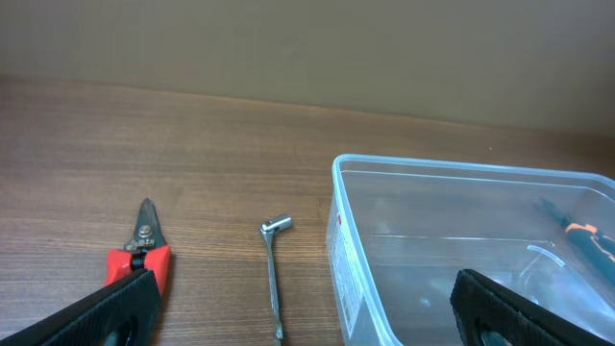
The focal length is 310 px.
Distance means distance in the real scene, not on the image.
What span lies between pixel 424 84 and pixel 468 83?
91 mm

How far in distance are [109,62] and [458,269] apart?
63.0 centimetres

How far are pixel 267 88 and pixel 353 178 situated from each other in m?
0.363

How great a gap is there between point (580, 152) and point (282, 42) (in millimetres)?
645

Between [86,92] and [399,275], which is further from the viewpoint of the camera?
[86,92]

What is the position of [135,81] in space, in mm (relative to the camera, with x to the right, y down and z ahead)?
(-315, -170, 567)

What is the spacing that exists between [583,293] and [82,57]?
2.585 ft

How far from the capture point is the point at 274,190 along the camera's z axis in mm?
389

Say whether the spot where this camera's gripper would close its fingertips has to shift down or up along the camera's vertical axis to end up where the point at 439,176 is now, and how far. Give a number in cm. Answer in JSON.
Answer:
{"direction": "up", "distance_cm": 3.2}

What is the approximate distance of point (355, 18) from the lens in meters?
0.531

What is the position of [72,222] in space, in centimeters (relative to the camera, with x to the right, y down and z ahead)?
(-23.1, 4.7, 30.2)

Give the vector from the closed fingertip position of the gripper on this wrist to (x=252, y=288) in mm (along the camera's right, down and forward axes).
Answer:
(-48, 67, 178)

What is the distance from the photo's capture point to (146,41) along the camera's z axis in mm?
530

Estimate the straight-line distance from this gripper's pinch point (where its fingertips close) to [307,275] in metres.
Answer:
0.209

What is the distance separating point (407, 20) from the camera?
539mm

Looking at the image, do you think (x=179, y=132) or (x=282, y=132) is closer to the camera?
(x=179, y=132)

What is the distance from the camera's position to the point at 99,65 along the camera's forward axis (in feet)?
1.793

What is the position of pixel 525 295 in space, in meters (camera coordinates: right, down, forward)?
(0.220, 0.123, 0.313)

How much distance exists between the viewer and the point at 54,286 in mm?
248

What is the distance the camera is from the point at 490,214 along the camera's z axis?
0.348 m

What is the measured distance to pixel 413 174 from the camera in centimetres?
30.4

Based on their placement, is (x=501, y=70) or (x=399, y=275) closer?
(x=399, y=275)

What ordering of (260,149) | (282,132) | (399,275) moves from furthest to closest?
(282,132)
(260,149)
(399,275)

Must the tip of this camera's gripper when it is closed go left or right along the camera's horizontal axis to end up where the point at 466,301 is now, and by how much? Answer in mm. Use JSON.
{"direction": "right", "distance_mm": 46}

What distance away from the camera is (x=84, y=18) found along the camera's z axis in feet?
1.648

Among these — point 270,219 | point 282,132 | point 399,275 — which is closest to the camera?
point 399,275

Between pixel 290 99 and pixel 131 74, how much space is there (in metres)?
0.292
